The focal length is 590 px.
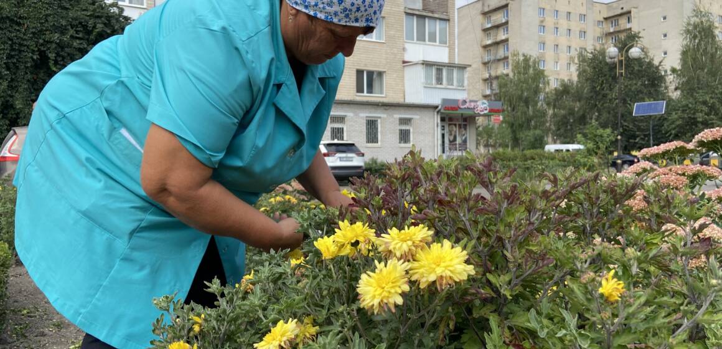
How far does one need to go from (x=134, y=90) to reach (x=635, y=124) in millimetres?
44746

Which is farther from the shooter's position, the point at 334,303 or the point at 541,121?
the point at 541,121

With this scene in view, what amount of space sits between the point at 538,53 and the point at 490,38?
705 cm

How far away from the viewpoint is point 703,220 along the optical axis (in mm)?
1711

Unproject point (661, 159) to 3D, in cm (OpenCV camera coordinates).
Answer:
(170, -9, 333)

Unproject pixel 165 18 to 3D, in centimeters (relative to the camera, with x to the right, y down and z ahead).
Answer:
(-46, -37, 139)

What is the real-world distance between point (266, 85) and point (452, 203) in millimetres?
532

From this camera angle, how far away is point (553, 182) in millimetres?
1326

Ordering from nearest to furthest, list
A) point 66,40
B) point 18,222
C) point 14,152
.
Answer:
point 18,222 → point 14,152 → point 66,40

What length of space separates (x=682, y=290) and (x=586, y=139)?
22350mm

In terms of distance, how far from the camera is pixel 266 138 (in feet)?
4.48

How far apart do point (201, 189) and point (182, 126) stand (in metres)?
0.14

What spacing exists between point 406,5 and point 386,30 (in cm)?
204

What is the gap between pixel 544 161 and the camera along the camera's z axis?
2039 centimetres

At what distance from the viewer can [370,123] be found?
90.5 feet

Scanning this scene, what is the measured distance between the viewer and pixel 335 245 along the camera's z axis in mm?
1132

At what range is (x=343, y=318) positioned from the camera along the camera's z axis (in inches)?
43.1

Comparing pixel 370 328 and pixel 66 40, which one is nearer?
pixel 370 328

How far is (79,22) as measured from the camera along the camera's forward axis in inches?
715

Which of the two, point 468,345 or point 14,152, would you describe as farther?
point 14,152

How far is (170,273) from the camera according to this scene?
4.97 feet

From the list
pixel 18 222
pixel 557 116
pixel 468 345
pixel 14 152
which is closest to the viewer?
pixel 468 345

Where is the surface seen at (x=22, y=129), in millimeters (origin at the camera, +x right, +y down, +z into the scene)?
(-4876, -650, 8492)
